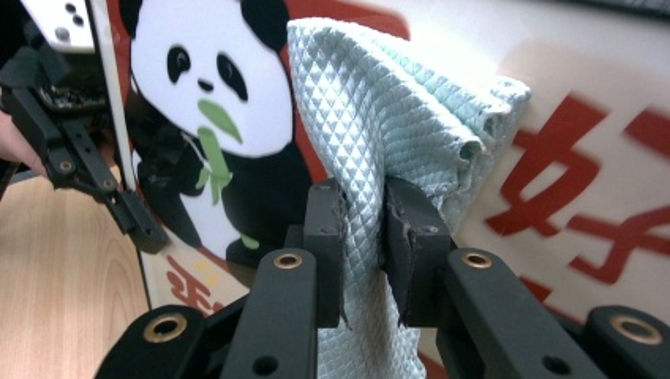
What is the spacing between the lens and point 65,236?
374mm

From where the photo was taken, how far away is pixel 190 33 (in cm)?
12.8

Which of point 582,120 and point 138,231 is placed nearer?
point 582,120

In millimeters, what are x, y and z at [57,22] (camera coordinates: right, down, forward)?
(-131, -79, 162)

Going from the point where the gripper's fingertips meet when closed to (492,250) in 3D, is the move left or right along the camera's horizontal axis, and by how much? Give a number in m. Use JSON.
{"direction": "right", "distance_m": 0.035}

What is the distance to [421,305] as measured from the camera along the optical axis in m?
0.074

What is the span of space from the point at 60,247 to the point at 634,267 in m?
0.464

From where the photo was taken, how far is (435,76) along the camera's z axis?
73mm

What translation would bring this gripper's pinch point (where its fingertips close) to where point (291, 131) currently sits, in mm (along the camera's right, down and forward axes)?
(-24, -27, 9)

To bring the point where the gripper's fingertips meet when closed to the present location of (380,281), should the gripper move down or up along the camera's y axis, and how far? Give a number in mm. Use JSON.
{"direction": "down", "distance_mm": 18}

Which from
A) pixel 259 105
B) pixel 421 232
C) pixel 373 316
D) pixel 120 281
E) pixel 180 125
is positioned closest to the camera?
pixel 421 232

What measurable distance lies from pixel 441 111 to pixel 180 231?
16.8 centimetres

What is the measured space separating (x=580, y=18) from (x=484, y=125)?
0.028m

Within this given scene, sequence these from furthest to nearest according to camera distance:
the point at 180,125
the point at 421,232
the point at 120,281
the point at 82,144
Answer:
the point at 120,281
the point at 82,144
the point at 180,125
the point at 421,232

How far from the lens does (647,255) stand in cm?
7.8

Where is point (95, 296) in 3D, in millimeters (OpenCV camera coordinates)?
(-230, 104, 329)

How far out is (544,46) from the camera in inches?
2.87

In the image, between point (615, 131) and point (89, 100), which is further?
point (89, 100)

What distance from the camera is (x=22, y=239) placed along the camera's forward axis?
371 mm

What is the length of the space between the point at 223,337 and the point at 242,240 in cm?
10.5

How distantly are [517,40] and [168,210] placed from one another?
184 millimetres

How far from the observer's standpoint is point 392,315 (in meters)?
0.096

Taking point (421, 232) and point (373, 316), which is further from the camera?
point (373, 316)

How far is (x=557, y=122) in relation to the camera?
7.7 centimetres

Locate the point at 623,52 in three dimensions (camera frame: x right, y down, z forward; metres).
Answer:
(0.057, -0.027, 0.067)

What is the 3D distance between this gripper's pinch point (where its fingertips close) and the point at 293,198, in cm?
3.3

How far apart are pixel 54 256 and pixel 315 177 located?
377 millimetres
